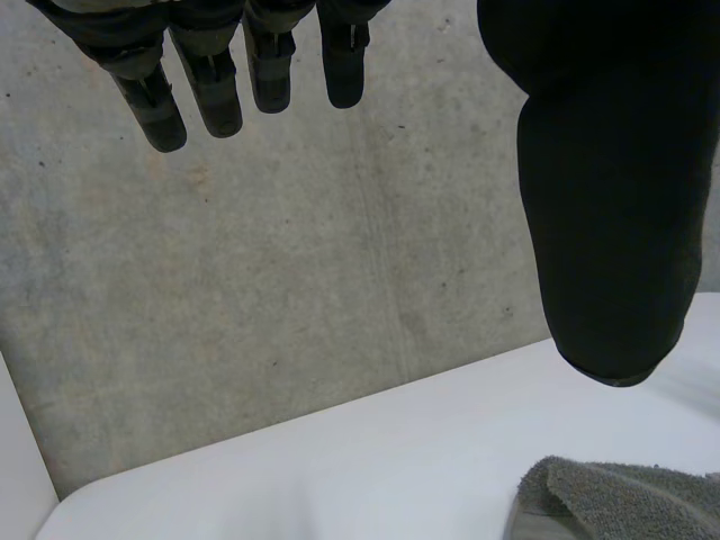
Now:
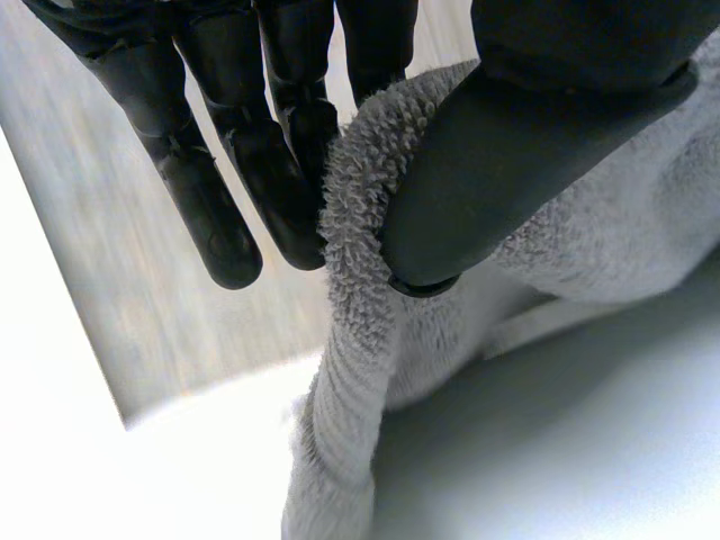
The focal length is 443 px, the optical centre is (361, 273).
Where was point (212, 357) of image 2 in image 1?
[145, 433]
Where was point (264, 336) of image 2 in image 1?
[194, 416]
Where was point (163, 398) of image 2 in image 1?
[96, 469]
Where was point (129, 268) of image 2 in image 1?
[72, 355]
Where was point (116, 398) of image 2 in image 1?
[50, 471]
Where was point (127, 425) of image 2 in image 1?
[60, 496]
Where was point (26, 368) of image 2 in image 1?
out of view
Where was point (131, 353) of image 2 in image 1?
[68, 430]
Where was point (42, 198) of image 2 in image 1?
out of view
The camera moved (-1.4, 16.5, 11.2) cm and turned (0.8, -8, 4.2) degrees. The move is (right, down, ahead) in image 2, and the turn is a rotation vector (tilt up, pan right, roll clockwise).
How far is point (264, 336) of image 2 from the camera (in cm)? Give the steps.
In image 1: (194, 416)
Lens distortion: small
Corrected for the turn = (194, 416) rotated by (-0.8, 8, -4.2) degrees = (271, 426)
Shift in y = 426 - 336 = 90 px
Pixels from centre = 426 - 273 = 153 px
Depth = (focal length * move down - pixels from centre * move ahead) / shift = (443 * 16.5 - 153 * 11.2) / 90 = (7309.5 - 1713.6) / 90 = 5595.9 / 90 = 62.2 cm
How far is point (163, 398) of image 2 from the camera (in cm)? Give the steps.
In image 1: (96, 469)
Lens distortion: small
Corrected for the turn = (96, 469) rotated by (-0.8, 8, -4.2) degrees = (187, 479)
Shift in y = 479 - 398 = 81 px
Pixels from centre = 479 - 273 = 206 px
Depth = (focal length * move down - pixels from centre * move ahead) / shift = (443 * 16.5 - 206 * 11.2) / 81 = (7309.5 - 2307.2) / 81 = 5002.3 / 81 = 61.8 cm
